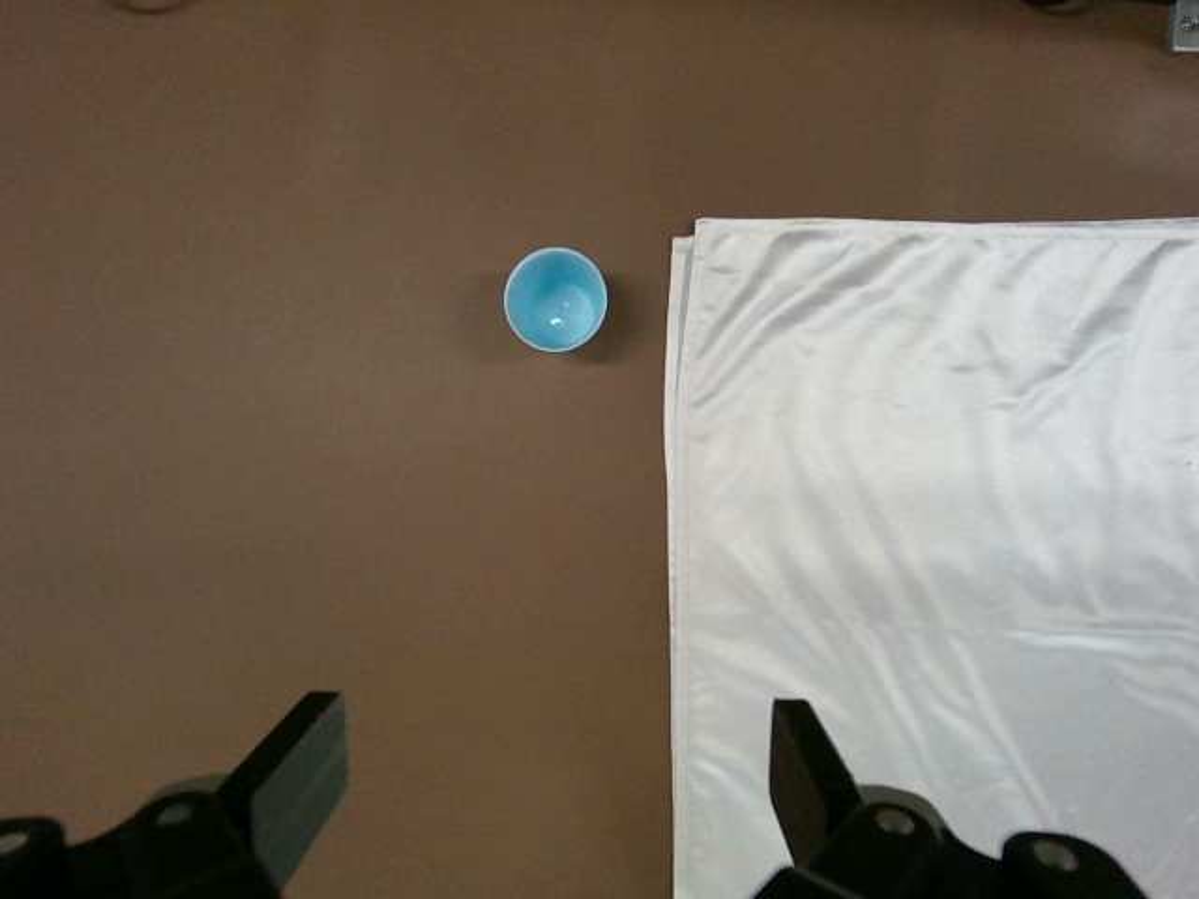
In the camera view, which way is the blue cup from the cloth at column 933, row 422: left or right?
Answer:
left
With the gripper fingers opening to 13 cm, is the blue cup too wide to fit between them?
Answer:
No
